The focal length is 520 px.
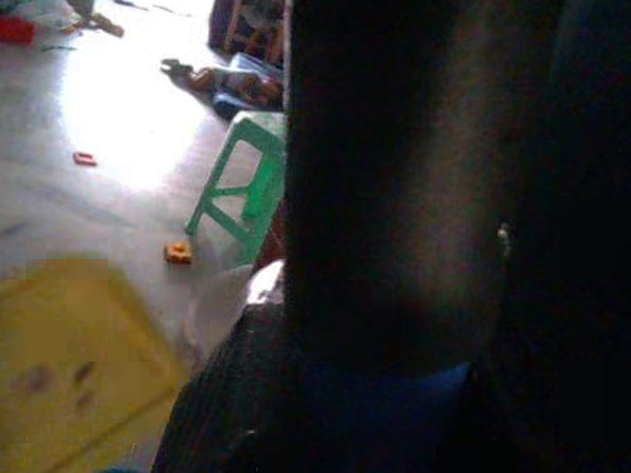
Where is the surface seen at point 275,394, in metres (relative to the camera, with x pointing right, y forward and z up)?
(-0.005, 0.059, -0.018)

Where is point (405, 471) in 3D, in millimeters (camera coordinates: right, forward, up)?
(11, 65, -30)

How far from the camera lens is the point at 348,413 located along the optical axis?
2.46 inches

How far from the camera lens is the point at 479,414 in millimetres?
62

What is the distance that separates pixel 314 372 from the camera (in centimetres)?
6.3

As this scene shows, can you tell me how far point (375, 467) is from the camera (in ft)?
0.212

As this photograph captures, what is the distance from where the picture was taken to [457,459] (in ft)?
0.214

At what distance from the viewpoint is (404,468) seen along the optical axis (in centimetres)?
6.5

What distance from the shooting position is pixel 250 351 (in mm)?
62

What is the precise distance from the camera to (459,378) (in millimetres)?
61

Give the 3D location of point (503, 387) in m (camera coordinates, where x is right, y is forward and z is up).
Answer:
(0.021, 0.058, -0.017)

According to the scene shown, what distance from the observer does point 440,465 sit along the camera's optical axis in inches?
2.59
